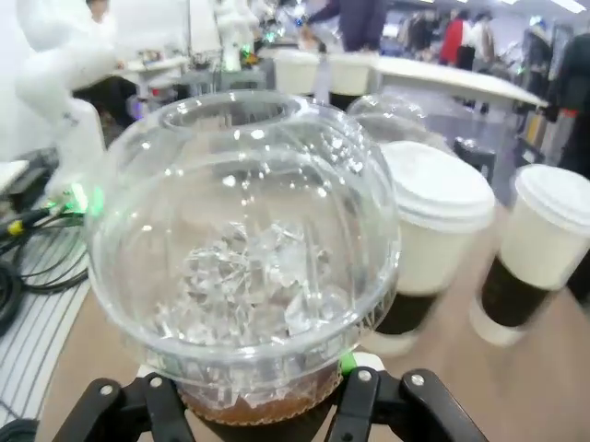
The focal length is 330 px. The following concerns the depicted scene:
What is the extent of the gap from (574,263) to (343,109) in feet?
1.739

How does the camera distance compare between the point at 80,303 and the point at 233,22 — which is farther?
the point at 233,22

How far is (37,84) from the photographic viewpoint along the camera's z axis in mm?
456

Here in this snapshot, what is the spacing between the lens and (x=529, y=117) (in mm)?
2600

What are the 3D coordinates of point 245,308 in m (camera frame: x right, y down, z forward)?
(-0.013, 0.021, 0.087)

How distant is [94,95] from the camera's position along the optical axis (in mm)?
2469

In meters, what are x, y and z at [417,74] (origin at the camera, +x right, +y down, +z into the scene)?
(0.672, -0.859, 1.624)

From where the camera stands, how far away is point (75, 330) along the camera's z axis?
0.918ft

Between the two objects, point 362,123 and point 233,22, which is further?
point 233,22

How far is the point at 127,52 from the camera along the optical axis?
5.912 feet

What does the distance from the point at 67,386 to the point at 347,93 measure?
63.9 centimetres

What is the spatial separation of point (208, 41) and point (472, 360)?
8.679 ft

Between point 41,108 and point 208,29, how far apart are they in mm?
2081

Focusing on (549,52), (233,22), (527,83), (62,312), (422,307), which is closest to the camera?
(422,307)

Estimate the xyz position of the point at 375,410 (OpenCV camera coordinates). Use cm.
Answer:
(2.5, 5.6, 9.1)

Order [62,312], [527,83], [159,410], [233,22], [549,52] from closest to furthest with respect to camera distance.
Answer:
[159,410] → [62,312] → [233,22] → [549,52] → [527,83]

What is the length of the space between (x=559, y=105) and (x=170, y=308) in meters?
3.036

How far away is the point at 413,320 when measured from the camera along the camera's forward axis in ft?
0.785

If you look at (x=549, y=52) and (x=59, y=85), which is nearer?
(x=59, y=85)

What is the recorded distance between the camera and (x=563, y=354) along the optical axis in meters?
0.256

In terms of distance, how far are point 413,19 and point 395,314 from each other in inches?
243.09

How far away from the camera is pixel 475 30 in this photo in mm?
3822

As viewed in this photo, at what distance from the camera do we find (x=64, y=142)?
0.576m
